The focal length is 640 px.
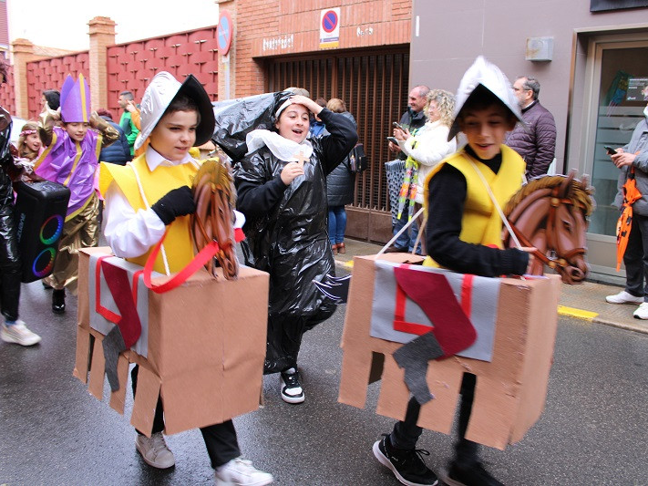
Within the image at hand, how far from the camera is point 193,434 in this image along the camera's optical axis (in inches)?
135

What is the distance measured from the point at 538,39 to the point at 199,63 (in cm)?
719

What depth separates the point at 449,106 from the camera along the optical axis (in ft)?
19.3

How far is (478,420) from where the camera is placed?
2207mm

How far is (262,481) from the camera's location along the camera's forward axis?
8.42ft

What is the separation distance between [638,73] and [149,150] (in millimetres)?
5544

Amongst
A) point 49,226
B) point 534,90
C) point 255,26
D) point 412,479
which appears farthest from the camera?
point 255,26

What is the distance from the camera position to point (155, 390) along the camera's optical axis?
2.32 metres

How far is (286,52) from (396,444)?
25.9 feet

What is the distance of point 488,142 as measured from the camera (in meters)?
2.34

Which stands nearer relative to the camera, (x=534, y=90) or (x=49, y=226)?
(x=49, y=226)

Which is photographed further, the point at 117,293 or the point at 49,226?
the point at 49,226

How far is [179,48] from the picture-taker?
12489 millimetres

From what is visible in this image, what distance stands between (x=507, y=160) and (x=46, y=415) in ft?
9.54

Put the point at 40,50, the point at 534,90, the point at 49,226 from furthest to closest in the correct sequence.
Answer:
the point at 40,50
the point at 534,90
the point at 49,226

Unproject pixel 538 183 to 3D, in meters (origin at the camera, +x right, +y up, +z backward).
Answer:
(0.77, 0.21, -2.27)

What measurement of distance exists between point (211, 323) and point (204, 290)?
132 millimetres

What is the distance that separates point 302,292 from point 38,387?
183 cm

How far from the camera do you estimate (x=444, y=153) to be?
5906mm

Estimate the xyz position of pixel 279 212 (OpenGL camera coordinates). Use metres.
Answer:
(-0.25, 0.17, -3.55)

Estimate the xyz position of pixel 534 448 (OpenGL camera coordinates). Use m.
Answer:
(1.08, -1.05, -3.24)

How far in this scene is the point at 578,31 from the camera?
637 cm

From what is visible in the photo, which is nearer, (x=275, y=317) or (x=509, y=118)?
(x=509, y=118)
